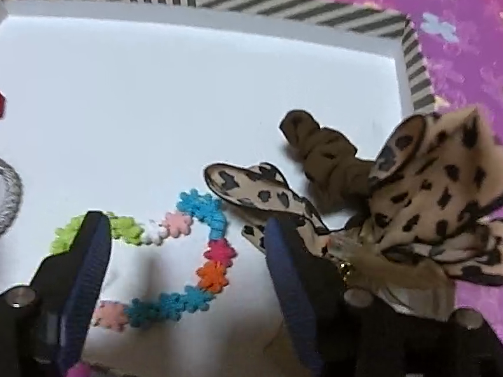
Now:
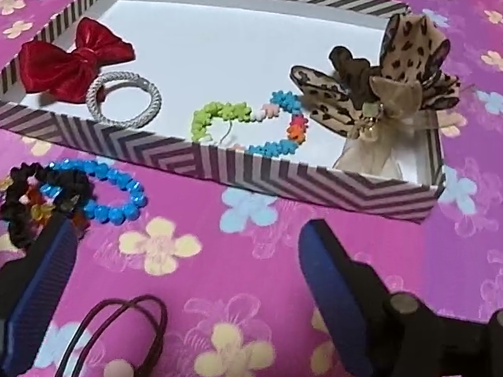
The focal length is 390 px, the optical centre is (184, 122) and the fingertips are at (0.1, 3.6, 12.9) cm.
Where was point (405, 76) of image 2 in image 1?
[416, 219]
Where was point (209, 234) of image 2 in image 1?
out of view
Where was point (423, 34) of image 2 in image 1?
[465, 146]
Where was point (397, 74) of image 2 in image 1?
[400, 214]
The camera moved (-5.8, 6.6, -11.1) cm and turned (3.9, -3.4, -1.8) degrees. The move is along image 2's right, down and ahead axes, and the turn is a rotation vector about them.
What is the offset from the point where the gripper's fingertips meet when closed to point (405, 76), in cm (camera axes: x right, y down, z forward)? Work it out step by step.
Match in image 1: (416, 219)
Lens distortion: too large to triangulate
Depth ≈ 21.2 cm
Right of the camera ≈ 13.7 cm
Down from the camera ≈ -2.8 cm
From the fingertips = (right, down, depth) - fingertips = (13.7, -2.8, 21.2) - (0.1, 3.6, 12.9) = (13.6, -6.4, 8.3) cm
Between the fingers? no
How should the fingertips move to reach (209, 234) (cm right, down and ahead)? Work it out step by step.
Match in image 1: out of view, so can't triangulate
Depth ≈ 21.8 cm
Right of the camera ≈ 1.5 cm
Down from the camera ≈ 6.5 cm
From the fingertips = (right, down, depth) - fingertips = (1.5, 6.5, 21.8) - (0.1, 3.6, 12.9) = (1.4, 2.9, 8.9) cm
Between the fingers? no
